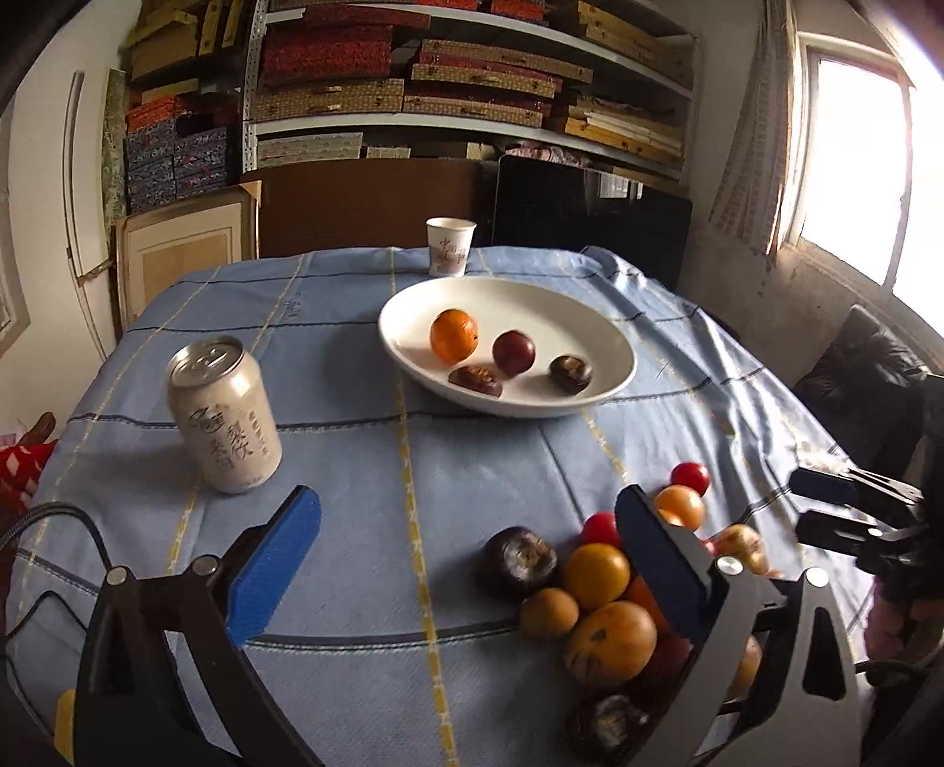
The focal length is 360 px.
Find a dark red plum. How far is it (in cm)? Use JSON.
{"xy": [514, 351], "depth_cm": 30.7}
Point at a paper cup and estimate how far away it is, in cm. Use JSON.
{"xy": [449, 247], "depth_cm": 49.2}
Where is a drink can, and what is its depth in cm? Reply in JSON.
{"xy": [223, 415], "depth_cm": 16.5}
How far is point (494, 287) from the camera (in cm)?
44.8
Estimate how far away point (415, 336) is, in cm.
35.9
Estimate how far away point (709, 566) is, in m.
0.063
